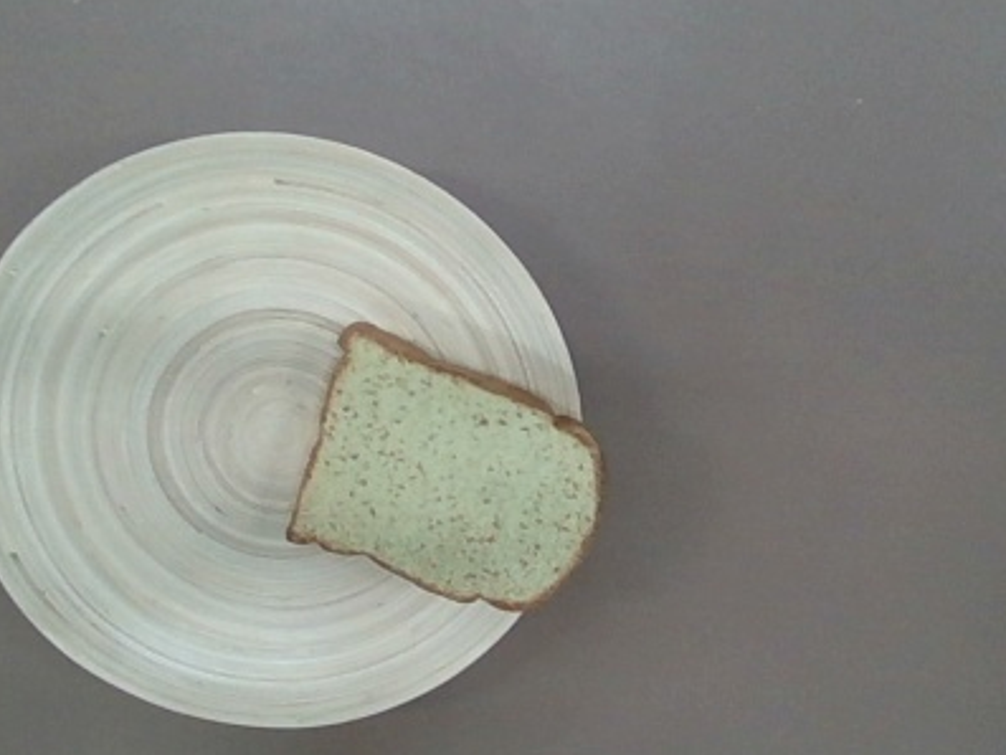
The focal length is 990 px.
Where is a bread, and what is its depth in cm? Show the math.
Pixel: (447, 472)
Endpoints: (320, 429), (594, 527)
Span in the image = sqrt((594 - 320)^2 + (527 - 429)^2) = 291 px
Physical span: about 14.0 cm
Depth = focal length * physical span / span in the image = 990 * 14.0 / 291 = 47.6 cm
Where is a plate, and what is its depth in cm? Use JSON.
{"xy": [148, 355], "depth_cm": 47.8}
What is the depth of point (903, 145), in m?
0.475
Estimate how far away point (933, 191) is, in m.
0.482
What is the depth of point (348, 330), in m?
0.471
